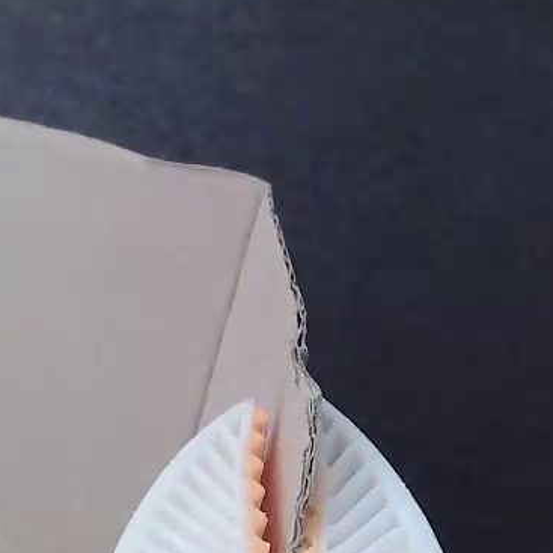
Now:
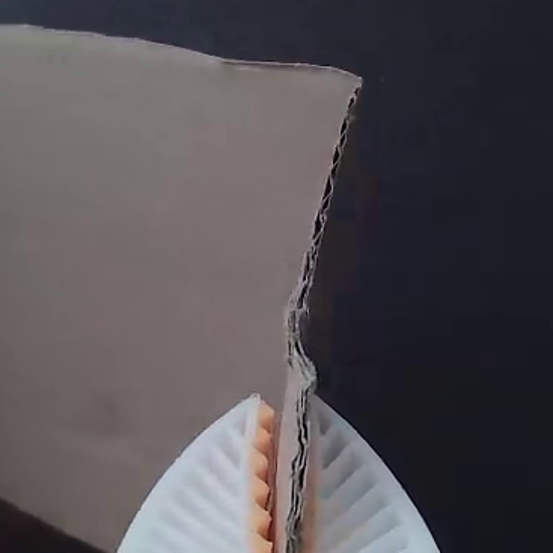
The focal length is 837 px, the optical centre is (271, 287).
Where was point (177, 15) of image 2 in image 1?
[59, 49]
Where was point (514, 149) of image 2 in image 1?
[404, 192]
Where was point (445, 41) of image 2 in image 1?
[334, 74]
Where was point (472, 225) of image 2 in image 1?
[356, 275]
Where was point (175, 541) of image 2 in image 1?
moved
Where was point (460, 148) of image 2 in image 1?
[345, 191]
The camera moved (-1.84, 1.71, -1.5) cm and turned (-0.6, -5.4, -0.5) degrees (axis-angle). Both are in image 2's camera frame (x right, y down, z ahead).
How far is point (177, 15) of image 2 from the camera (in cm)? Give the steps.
In image 1: (59, 49)
Lens distortion: too large to triangulate
Estimated depth ≈ 40.2 cm
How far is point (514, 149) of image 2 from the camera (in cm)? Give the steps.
In image 1: (404, 192)
Lens distortion: too large to triangulate
Estimated depth ≈ 32.6 cm
